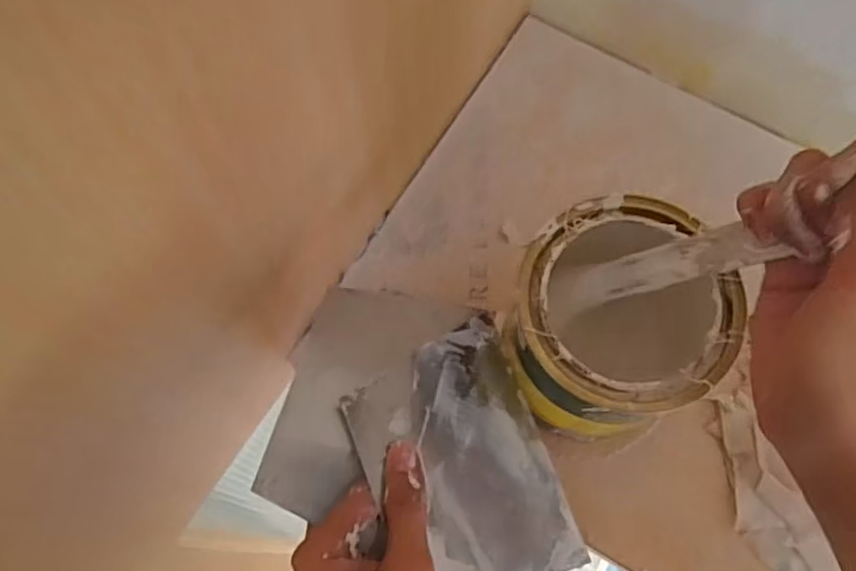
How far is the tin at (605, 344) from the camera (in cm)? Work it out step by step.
Opposite edges: (504, 321), (747, 321)
Real size ≈ 13.4 cm
Apparent size = 747 - 504 = 243 px
Focal length ≈ 650 px
Depth = focal length × real size / apparent size = 650 × 13.4 / 243 = 35.8 cm
